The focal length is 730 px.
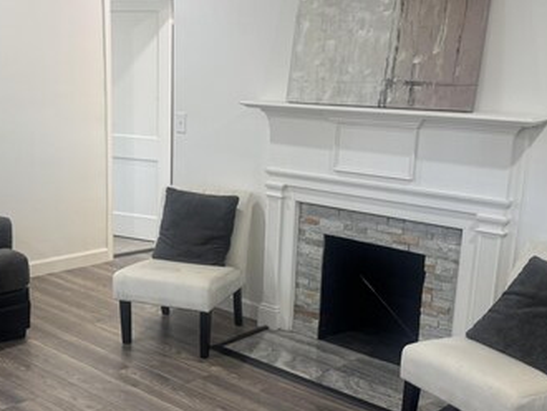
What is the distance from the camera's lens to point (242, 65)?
14.3 feet

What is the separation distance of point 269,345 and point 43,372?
1251 mm

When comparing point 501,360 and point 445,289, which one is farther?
point 445,289

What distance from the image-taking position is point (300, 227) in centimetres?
418

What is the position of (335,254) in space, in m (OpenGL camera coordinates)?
(0.35, -0.28, -4.17)

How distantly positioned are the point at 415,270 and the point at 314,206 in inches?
26.0

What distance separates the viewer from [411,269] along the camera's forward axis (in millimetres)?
4101

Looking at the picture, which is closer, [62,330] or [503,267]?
[503,267]

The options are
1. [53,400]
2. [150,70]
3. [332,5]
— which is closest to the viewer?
[53,400]

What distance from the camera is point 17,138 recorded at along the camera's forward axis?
5.03m

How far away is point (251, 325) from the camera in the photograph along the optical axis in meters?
4.40

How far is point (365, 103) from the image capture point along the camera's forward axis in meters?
3.76

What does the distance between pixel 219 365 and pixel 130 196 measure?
2927mm

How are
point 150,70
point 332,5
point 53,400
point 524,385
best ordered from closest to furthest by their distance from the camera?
1. point 524,385
2. point 53,400
3. point 332,5
4. point 150,70

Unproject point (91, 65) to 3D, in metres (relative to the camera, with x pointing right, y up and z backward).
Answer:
(-1.36, 1.04, -5.41)

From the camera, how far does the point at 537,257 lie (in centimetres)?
316

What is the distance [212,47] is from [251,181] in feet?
2.81

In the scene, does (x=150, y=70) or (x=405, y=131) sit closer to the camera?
(x=405, y=131)

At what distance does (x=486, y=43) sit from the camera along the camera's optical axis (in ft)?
11.3

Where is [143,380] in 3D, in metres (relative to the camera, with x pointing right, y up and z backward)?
(-0.65, -0.87, -3.53)

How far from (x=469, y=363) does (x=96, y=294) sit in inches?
112

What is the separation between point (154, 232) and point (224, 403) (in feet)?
10.5

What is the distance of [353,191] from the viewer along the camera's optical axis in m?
3.89
